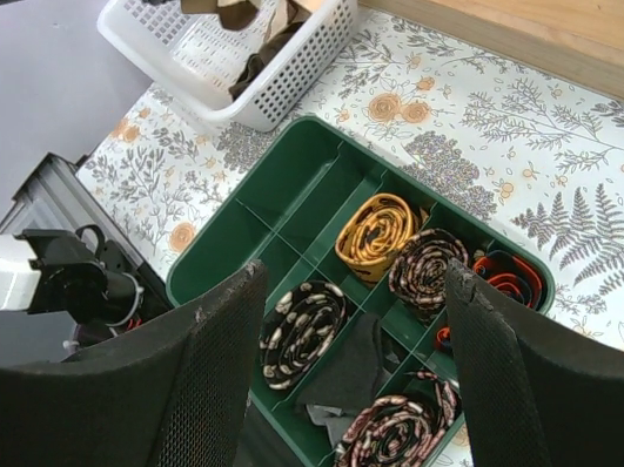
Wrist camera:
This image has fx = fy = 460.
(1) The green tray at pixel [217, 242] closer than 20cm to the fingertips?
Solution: nope
